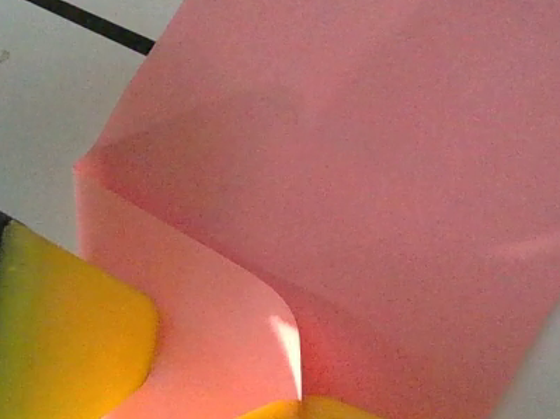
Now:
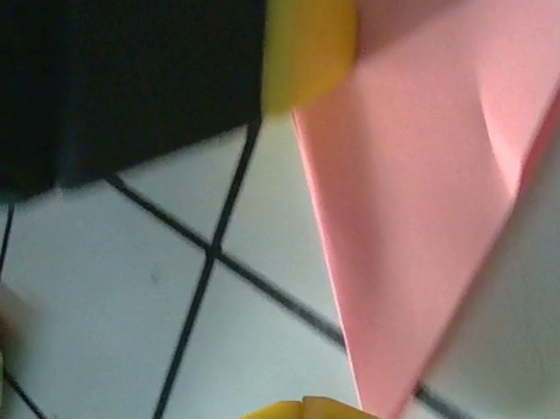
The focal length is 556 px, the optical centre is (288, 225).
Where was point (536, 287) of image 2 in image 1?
out of view
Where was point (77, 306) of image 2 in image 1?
out of view
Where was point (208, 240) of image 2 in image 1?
out of view
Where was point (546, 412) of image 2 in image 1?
out of view
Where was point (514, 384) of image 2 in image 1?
out of view
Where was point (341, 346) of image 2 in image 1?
out of view
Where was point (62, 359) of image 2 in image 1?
out of view
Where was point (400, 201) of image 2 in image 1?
out of view
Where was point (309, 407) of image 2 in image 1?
on the gripper
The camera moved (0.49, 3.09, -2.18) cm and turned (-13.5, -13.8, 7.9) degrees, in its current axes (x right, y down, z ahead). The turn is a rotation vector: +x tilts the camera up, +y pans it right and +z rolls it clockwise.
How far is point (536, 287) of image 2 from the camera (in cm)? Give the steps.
In image 1: out of view, so can't triangulate
Depth by eye: about 10.6 cm
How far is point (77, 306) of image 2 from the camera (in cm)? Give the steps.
In image 1: out of view, so can't triangulate
Depth by eye: about 19.1 cm
